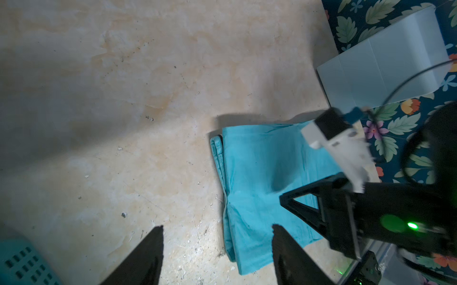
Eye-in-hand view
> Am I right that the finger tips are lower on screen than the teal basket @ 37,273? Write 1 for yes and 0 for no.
0
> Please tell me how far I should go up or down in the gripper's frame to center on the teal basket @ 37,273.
down 9.1cm
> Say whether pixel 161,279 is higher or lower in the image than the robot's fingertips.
lower
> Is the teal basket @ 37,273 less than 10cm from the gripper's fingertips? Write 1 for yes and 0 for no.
0
